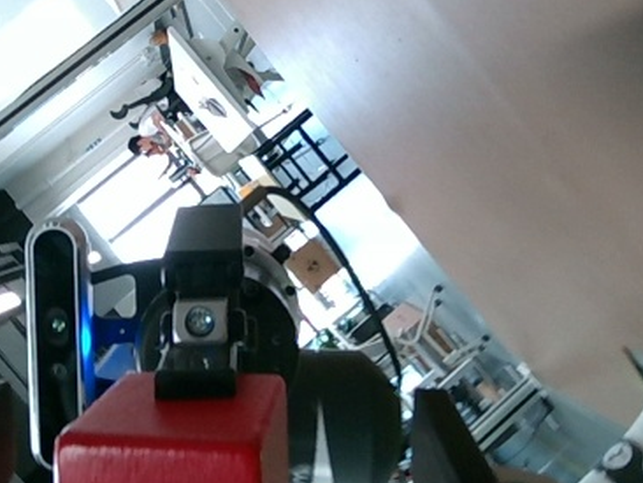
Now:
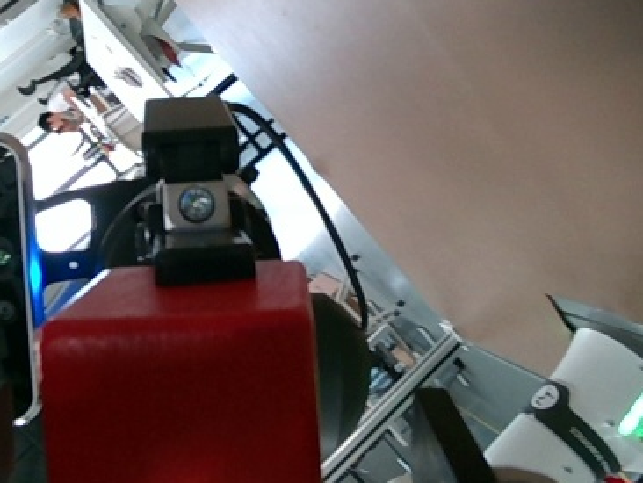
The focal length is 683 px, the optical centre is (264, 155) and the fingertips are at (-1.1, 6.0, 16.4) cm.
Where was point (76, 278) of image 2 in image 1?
[122, 342]
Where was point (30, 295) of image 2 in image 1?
[81, 360]
